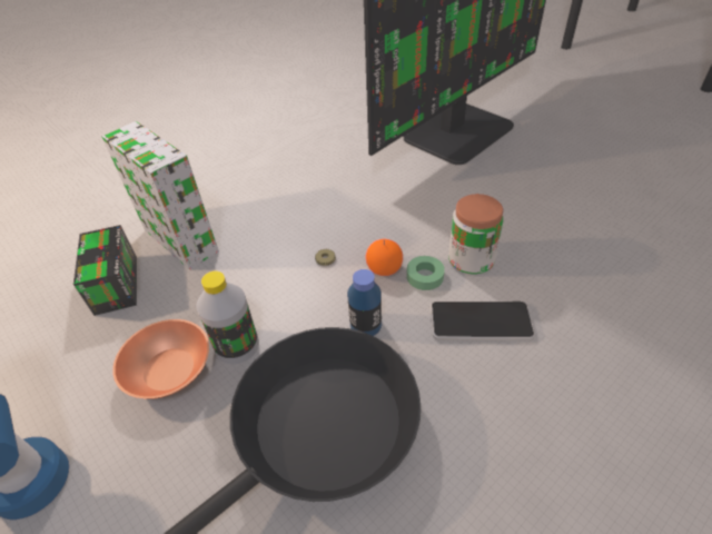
Report the depth value at the jar at x=475, y=233. Answer: I'd estimate 76.8cm.
am i right that pixel x=335, y=328 is further from camera than pixel x=2, y=77 Answer: no
Which has the larger depth value, the bottle at x=365, y=303 or pixel x=122, y=131? Answer: Looks like pixel x=122, y=131.
Judging from the image, how far is the bottle at x=365, y=303 from pixel x=300, y=432? Answer: Close to 19.1cm.
Taking depth into account, what's the distance between the bowl at x=160, y=358 and the jar at x=475, y=233? Answer: I get 50.6cm.
How far does the bowl at x=160, y=358 lie from the point of view of this shot? Answer: Depth: 74.4cm.
